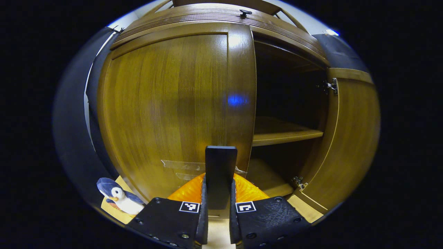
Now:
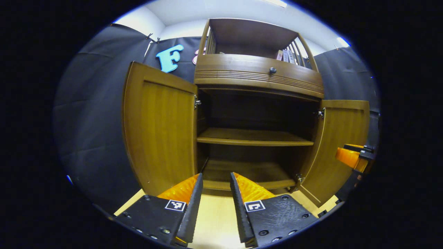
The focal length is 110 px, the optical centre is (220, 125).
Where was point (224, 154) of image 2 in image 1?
hidden
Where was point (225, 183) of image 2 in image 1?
hidden
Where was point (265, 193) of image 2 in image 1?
on the gripper
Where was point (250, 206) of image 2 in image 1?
on the gripper
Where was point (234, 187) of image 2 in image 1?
on the gripper
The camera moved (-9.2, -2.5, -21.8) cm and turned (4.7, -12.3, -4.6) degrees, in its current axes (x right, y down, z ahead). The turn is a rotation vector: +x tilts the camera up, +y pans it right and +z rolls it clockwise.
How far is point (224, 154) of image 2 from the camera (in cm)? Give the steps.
In image 1: hidden, so can't triangulate
Depth: about 79.0 cm
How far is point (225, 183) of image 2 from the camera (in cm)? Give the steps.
In image 1: hidden, so can't triangulate
Depth: about 50.0 cm
